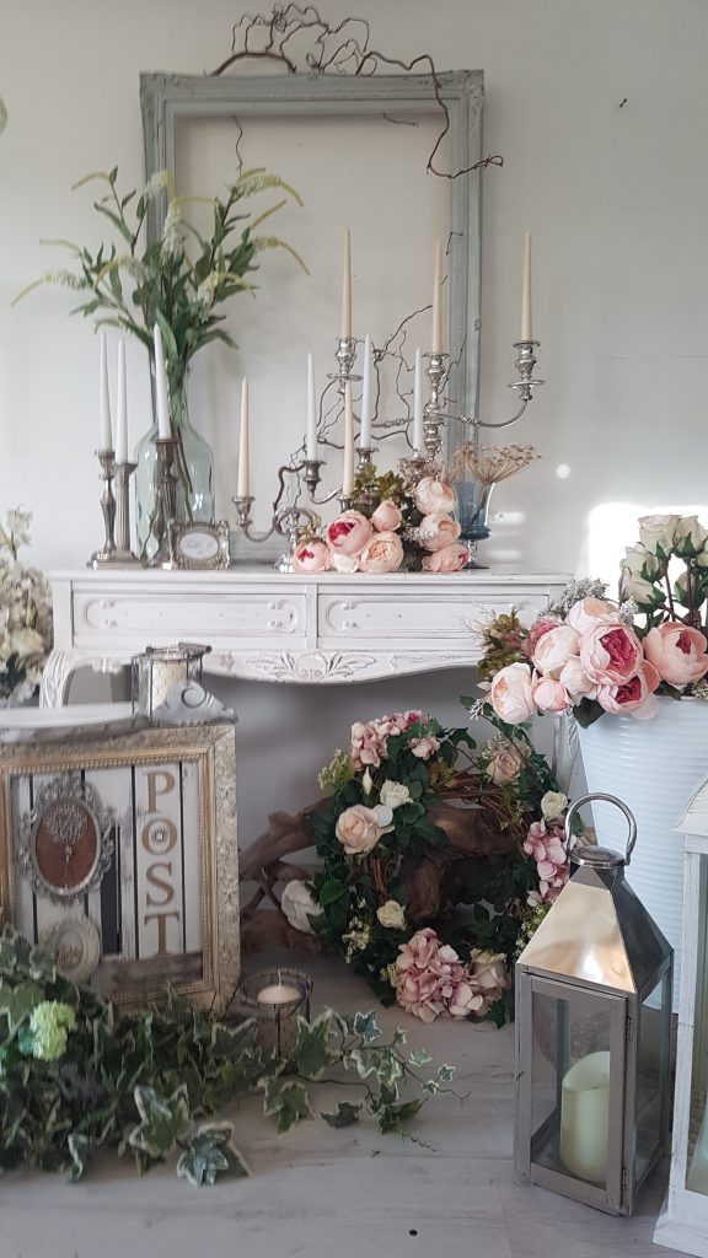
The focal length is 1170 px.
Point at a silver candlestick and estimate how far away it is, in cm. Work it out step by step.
Pixel: (166, 504)
Endpoints: (166, 436), (166, 569)
Apparent span = 569 - 436 = 133 px
Real span ~ 23.3 cm
Depth = focal length * real span / apparent span = 1170 * 23.3 / 133 = 205.0 cm
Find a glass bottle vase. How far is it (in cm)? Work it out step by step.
Pixel: (186, 477)
Endpoints: (148, 563), (186, 376)
Apparent span = sqrt((186 - 148)**2 + (563 - 376)**2) = 191 px
Real span ~ 35.4 cm
Depth = focal length * real span / apparent span = 1170 * 35.4 / 191 = 216.8 cm
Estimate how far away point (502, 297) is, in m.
2.296
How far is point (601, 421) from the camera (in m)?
2.315
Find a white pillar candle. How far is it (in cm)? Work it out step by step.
Pixel: (586, 1117)
Endpoints: (584, 1179), (590, 1053)
Apparent span = sqrt((590 - 584)**2 + (1179 - 1053)**2) = 126 px
Real span ~ 14.0 cm
Depth = focal length * real span / apparent span = 1170 * 14.0 / 126 = 130.0 cm
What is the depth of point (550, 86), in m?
2.256
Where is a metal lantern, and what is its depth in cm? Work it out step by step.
Pixel: (595, 1036)
Endpoints: (588, 1202), (599, 794)
Apparent span = sqrt((599 - 588)**2 + (1202 - 794)**2) = 408 px
Real span ~ 45.3 cm
Depth = focal length * real span / apparent span = 1170 * 45.3 / 408 = 129.9 cm
